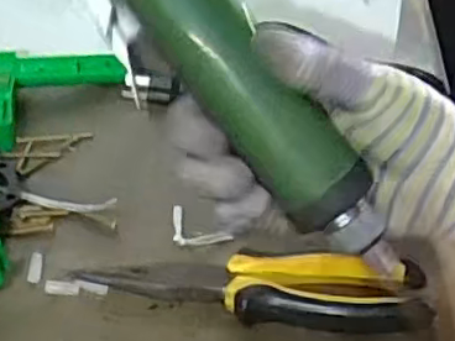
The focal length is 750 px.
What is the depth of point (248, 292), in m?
0.402
